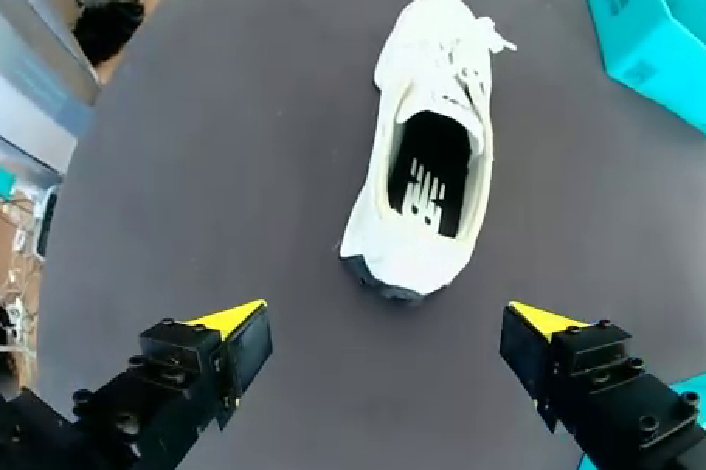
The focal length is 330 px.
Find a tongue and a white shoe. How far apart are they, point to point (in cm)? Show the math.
Tongue: pixel (450, 101), depth ~ 18.8 cm
White shoe: pixel (402, 242), depth ~ 17.5 cm
Gap across the image ~ 8.7 cm
Depth gap = 18.8 - 17.5 = 1.3 cm
Straight-line distance = sqrt(gap across the image**2 + depth gap**2) = sqrt(8.7**2 + 1.3**2) = 8.8 cm
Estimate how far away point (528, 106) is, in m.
0.326
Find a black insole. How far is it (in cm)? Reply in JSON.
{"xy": [436, 141], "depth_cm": 25.6}
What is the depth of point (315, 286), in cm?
25.2
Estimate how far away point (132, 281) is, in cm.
22.9
